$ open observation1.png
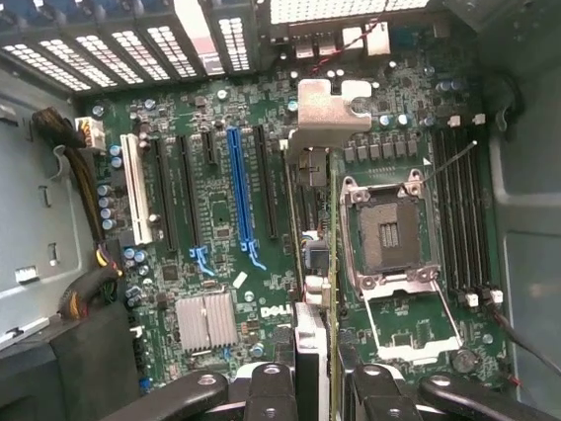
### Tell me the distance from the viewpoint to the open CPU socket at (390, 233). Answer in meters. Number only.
0.317

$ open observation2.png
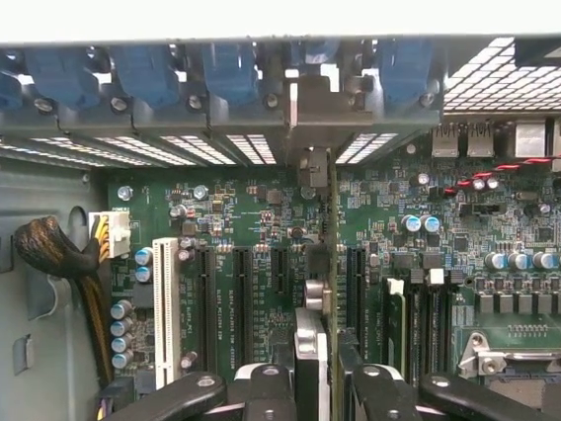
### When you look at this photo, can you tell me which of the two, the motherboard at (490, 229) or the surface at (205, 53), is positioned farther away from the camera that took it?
motherboard at (490, 229)

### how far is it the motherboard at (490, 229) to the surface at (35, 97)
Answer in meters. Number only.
0.210

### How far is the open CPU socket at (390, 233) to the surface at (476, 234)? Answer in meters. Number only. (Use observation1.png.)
0.073

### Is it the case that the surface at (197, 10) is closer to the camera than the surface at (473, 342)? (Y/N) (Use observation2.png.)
Y.

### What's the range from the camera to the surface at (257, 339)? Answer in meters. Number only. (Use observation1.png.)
0.316

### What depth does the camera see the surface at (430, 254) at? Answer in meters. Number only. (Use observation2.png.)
0.204

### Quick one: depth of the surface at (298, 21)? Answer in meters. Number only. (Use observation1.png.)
0.283

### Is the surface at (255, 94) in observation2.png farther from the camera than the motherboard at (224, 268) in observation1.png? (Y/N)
N.

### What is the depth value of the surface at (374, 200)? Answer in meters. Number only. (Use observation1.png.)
0.316

